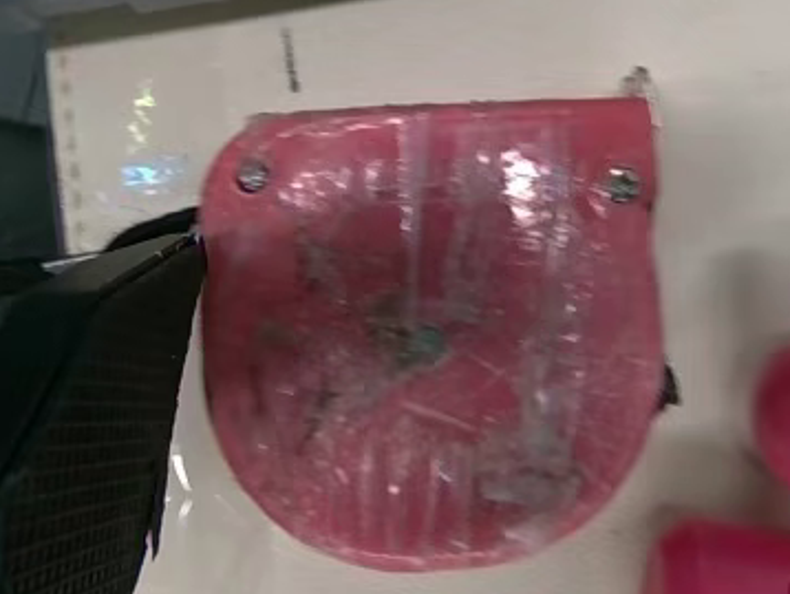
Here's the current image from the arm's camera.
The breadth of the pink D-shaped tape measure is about 52 millimetres.
